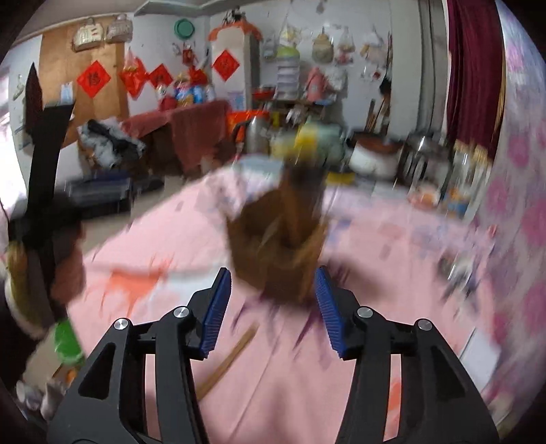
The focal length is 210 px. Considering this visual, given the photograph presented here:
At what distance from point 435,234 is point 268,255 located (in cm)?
51.5

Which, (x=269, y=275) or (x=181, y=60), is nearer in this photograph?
(x=269, y=275)

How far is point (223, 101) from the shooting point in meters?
1.956

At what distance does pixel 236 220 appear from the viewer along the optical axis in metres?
0.337

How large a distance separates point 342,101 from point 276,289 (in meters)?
2.357

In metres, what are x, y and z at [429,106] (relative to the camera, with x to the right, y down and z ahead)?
(1.558, -1.113, 1.436)

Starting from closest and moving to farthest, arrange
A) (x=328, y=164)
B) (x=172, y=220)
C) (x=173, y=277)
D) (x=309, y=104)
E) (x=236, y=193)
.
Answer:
(x=173, y=277)
(x=172, y=220)
(x=236, y=193)
(x=328, y=164)
(x=309, y=104)

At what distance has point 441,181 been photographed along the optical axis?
0.669 metres

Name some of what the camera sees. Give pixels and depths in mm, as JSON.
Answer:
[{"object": "wooden holder", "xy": [278, 249], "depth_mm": 327}, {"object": "counter", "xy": [307, 393], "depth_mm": 218}]

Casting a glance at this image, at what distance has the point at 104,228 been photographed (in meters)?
1.359

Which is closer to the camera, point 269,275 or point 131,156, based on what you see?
point 269,275

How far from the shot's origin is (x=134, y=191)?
16.0 cm

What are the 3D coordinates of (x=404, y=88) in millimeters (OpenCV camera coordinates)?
(1293, -1287, 1482)

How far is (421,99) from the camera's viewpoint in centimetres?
144.3

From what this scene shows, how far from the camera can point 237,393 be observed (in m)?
0.218

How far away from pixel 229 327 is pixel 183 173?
197.2cm

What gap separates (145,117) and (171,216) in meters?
1.573

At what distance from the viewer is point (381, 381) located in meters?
0.044
